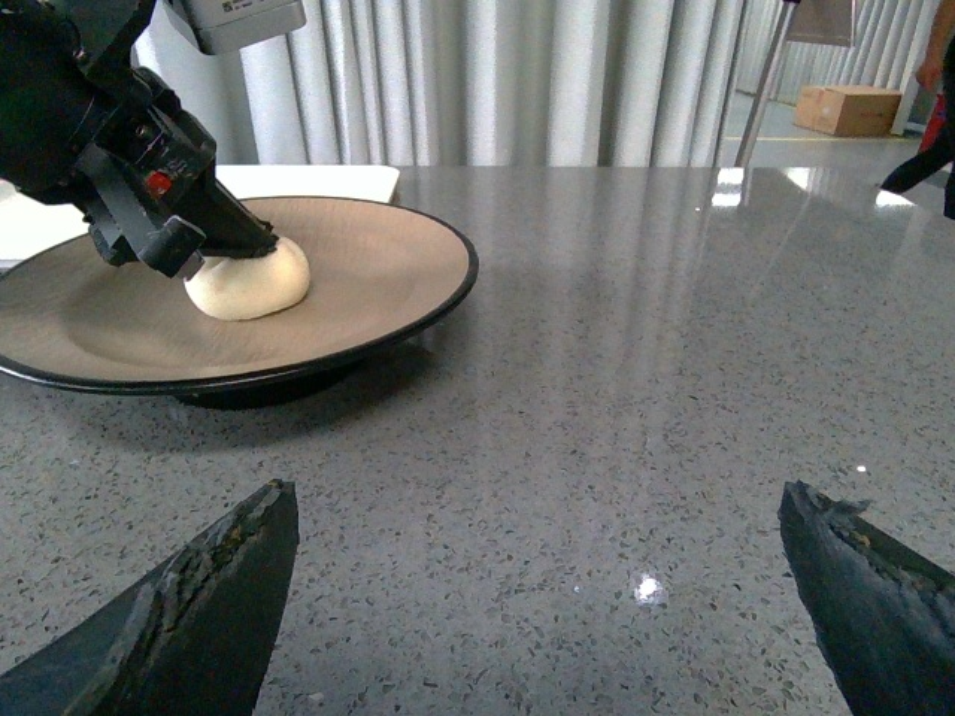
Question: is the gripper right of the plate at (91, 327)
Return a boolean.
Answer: True

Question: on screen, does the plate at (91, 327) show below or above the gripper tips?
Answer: Above

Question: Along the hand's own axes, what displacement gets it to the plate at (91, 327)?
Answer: 0.188 m to the left; 0.052 m down; 0.169 m forward

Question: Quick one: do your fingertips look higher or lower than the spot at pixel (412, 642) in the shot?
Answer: Higher

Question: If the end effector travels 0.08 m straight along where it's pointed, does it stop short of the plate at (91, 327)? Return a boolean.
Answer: True

